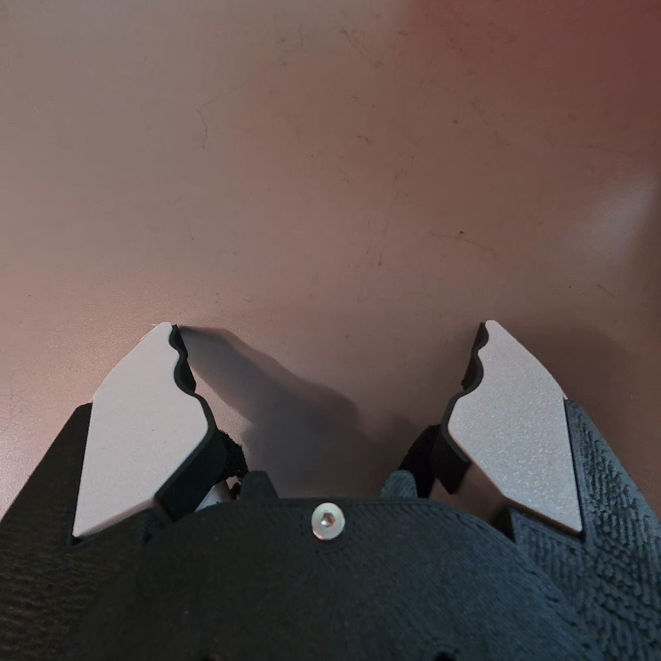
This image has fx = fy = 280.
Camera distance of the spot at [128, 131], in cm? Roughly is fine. 15 cm
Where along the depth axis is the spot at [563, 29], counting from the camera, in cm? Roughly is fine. 16 cm
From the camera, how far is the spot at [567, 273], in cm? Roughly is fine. 14 cm
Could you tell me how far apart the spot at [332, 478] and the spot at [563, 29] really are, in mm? 282 mm
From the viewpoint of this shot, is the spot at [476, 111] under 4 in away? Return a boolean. false
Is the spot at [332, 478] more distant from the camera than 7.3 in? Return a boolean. false
